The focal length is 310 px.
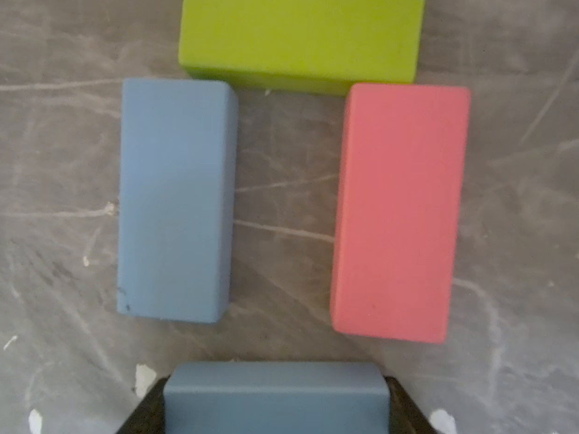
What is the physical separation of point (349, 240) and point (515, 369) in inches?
2.41

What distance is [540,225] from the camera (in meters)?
0.088

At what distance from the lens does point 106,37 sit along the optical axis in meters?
0.085

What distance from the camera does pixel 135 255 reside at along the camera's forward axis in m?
0.078

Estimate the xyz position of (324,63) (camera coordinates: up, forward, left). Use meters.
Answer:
(0.033, 0.073, -0.008)

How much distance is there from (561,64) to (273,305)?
0.096m

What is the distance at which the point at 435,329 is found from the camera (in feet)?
0.255

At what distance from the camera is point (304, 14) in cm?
7.3

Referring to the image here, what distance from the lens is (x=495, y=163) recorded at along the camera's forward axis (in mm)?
87

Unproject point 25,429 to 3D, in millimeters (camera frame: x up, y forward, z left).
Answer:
(-63, 95, 84)

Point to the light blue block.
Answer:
(175, 199)

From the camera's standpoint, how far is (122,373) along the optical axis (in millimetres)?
93

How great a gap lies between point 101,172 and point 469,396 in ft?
0.397

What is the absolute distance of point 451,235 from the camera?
7.6cm

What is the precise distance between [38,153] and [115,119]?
26mm

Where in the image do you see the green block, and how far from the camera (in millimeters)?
[301,13], 73 millimeters
